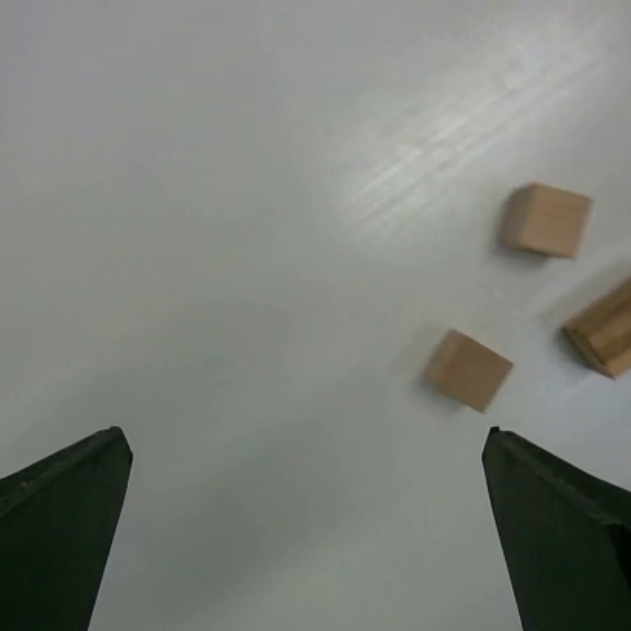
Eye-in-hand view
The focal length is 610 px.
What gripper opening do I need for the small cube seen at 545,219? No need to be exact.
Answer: 4 centimeters
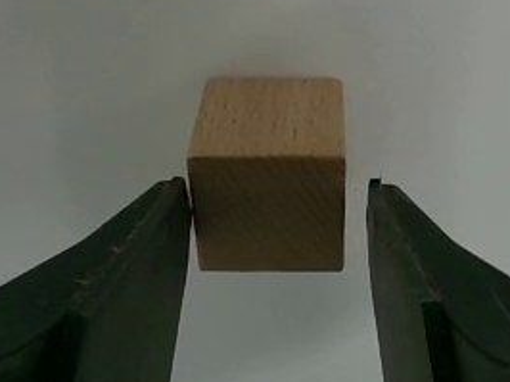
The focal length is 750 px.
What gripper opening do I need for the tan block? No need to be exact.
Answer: 3 centimeters
